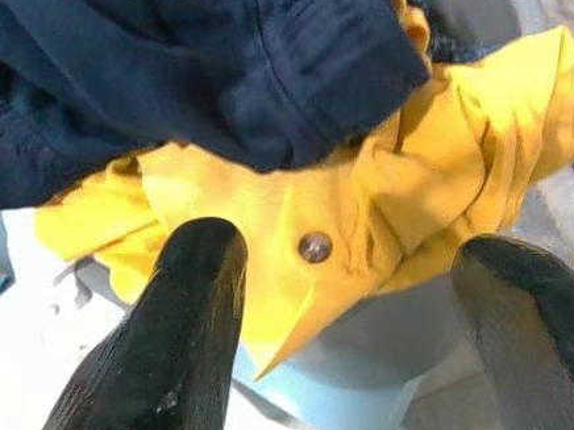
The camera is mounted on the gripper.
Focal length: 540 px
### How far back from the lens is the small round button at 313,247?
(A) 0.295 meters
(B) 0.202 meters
B

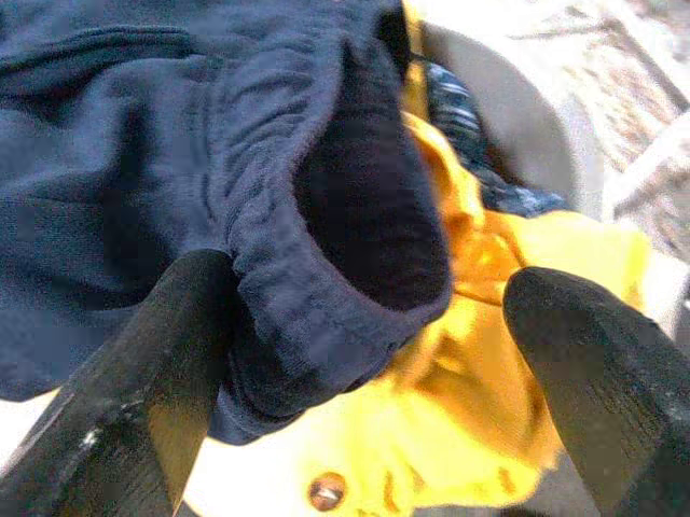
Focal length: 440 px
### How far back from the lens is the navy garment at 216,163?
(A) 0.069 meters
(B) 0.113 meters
B

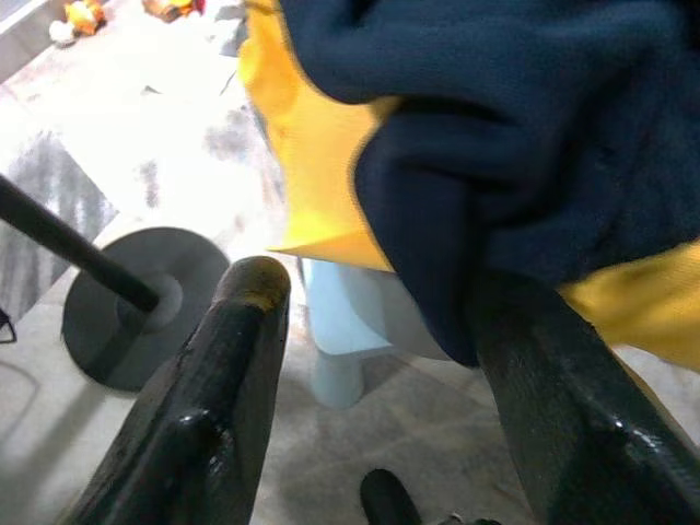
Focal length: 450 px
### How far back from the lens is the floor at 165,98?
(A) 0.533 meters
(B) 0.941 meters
B

